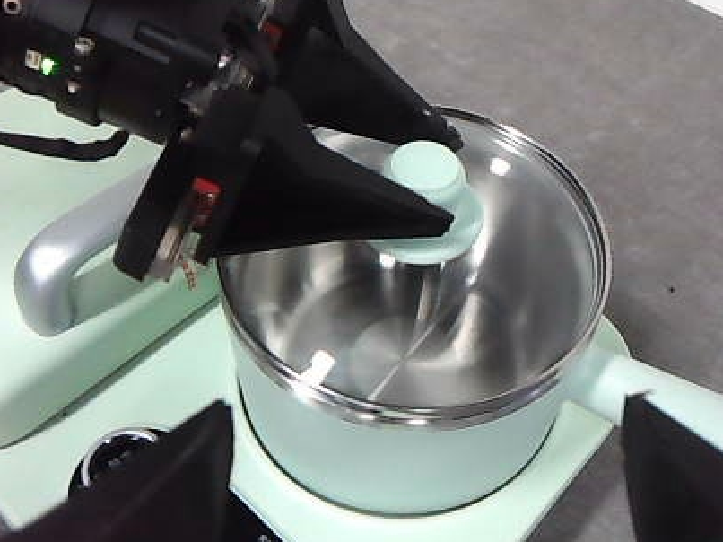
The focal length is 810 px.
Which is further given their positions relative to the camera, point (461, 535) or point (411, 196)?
point (461, 535)

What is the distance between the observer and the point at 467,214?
30.2 cm

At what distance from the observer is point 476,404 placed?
0.28 meters

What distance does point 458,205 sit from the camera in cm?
29.8

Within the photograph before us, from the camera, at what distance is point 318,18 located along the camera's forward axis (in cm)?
28.8

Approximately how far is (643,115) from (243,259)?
0.39 metres

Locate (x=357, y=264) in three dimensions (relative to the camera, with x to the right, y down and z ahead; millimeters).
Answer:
(-2, -3, 359)

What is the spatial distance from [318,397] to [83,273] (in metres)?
0.13

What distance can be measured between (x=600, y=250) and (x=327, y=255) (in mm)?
118

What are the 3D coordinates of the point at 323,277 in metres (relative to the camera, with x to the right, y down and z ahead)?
(-0.016, 0.003, 0.357)

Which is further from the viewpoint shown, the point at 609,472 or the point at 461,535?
the point at 609,472

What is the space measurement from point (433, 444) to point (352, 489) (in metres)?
0.06

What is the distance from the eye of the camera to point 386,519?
345 millimetres

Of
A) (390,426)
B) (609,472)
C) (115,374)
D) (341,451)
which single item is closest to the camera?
(390,426)

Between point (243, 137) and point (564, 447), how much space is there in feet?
0.72

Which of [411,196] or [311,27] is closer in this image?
[411,196]

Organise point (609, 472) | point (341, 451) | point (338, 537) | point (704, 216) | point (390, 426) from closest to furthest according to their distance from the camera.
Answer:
1. point (390, 426)
2. point (341, 451)
3. point (338, 537)
4. point (609, 472)
5. point (704, 216)

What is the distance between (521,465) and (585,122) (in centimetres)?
31.9

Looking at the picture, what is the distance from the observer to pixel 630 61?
2.072 feet

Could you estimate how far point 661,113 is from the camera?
0.59 meters

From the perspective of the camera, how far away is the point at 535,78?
0.61 metres

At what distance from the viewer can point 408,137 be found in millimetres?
326

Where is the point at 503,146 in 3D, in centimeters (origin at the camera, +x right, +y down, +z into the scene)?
(6.2, -5.5, 35.0)
